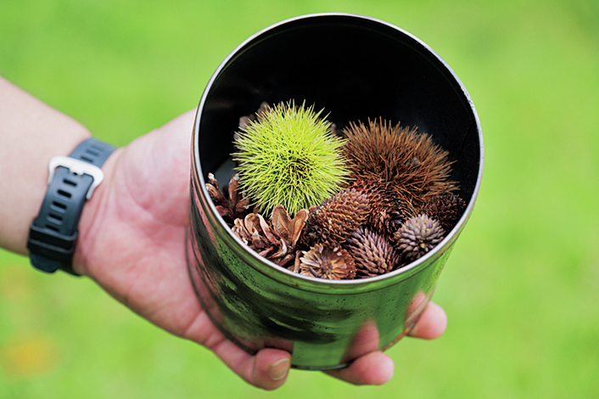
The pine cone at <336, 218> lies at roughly 12 inches from the camera.
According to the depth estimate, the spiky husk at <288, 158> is 12 inches from the camera.
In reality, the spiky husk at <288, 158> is 2 inches wide.
